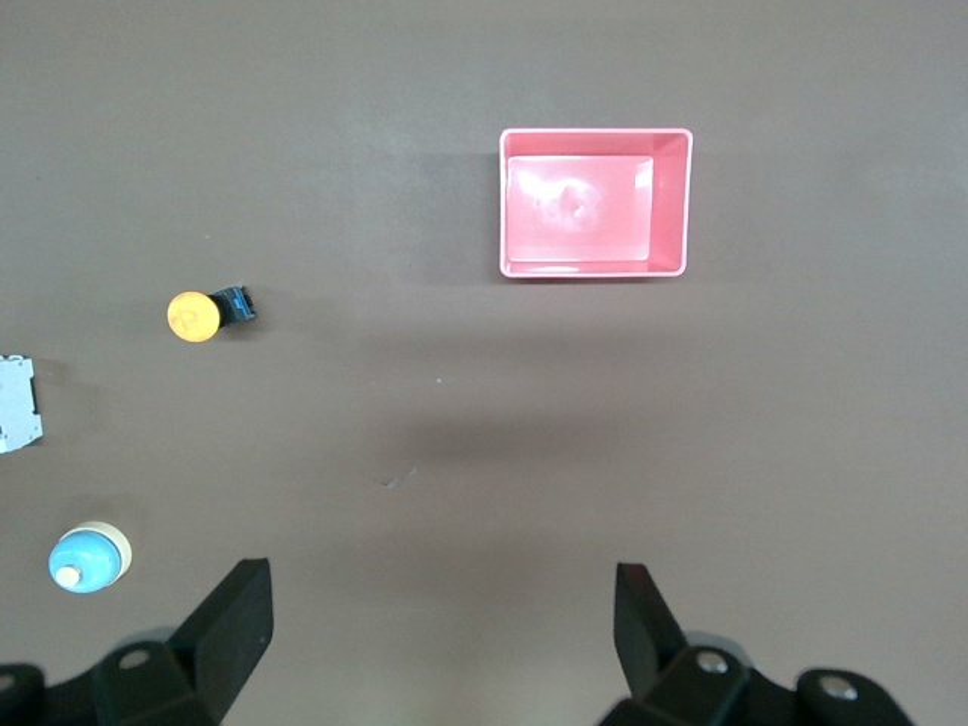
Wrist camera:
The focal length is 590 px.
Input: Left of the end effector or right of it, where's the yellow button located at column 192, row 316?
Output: left
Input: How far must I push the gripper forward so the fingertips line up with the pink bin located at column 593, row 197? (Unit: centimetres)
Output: 36.5 cm
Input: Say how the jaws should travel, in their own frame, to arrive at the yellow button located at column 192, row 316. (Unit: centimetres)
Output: 21.1 cm left, 6.4 cm up, 29.0 cm forward
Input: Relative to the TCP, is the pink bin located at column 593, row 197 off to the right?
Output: yep
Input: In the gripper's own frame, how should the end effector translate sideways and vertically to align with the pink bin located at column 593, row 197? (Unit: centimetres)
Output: 10.6 cm right, 16.5 cm up
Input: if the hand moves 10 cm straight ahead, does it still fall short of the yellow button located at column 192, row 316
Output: yep
